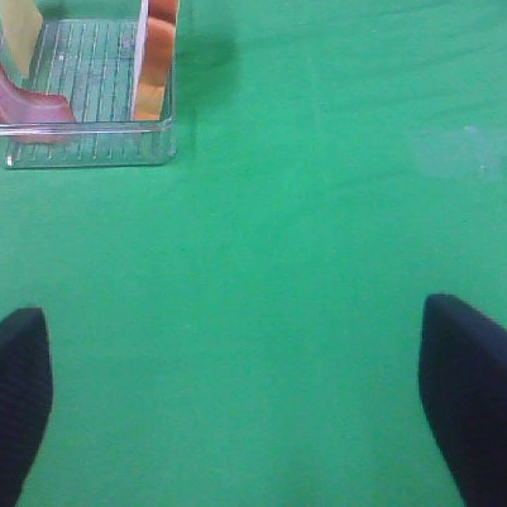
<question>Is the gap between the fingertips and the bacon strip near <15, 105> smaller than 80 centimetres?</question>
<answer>yes</answer>
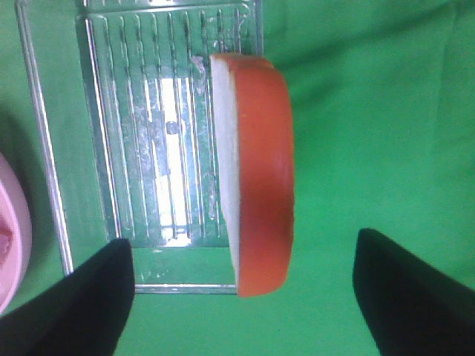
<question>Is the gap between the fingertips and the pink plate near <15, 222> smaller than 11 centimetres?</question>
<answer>no</answer>
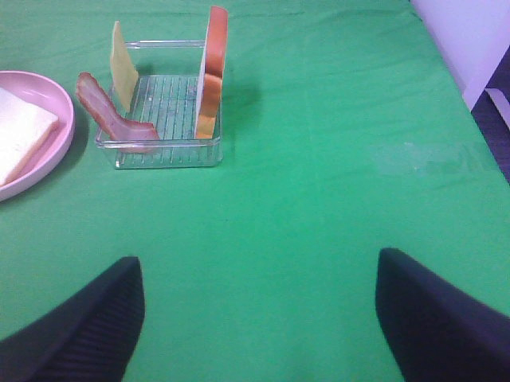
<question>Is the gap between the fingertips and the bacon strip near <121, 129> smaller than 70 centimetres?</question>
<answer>yes</answer>
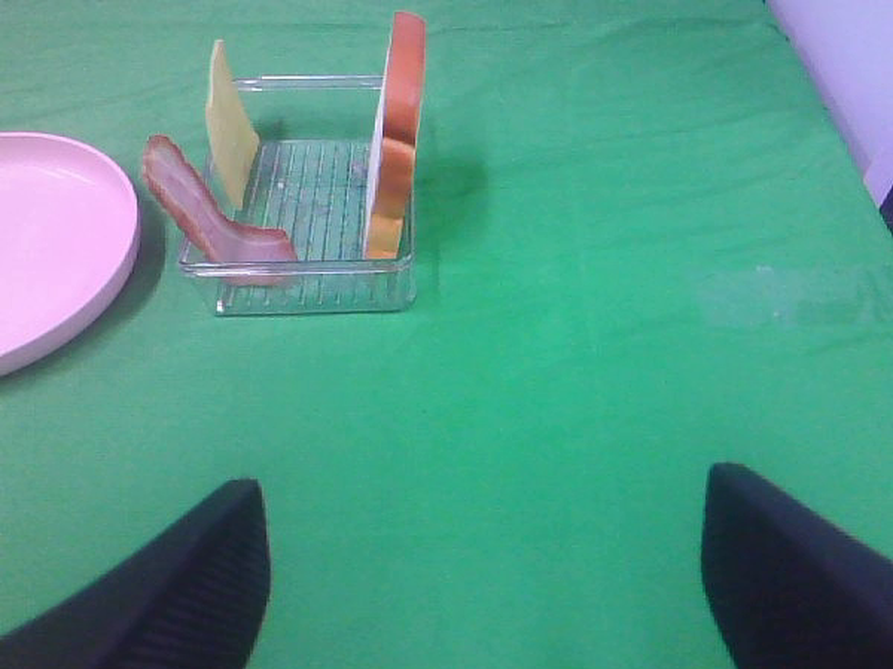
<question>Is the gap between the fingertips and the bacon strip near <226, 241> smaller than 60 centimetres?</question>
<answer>yes</answer>
